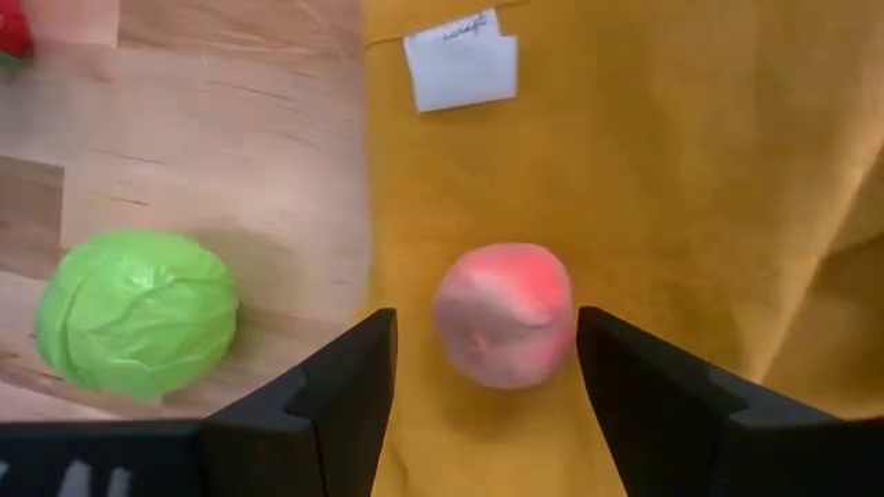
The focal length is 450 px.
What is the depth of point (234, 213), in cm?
14.7
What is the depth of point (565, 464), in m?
0.11
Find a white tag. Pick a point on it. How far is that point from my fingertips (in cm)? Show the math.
Where the fingertips would meet: pixel (495, 325), depth: about 10.9 cm
White tag: pixel (463, 62), depth: about 10.8 cm
Forward = object depth - fingertip depth = 10.8 - 10.9 = -0.1 cm
Right of the fingertips: about -0.8 cm
Down from the fingertips: about -6.4 cm
Straight-line distance = sqrt(forward^2 + right^2 + down^2) = sqrt((-0.1)^2 + (-0.8)^2 + (-6.4)^2) = 6.5 cm
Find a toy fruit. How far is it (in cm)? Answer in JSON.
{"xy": [504, 314], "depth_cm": 9.0}
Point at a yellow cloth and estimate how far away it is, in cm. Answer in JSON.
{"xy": [663, 164], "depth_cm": 9.7}
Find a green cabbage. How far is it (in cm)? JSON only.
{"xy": [136, 311], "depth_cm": 11.3}
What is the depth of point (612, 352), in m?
0.09
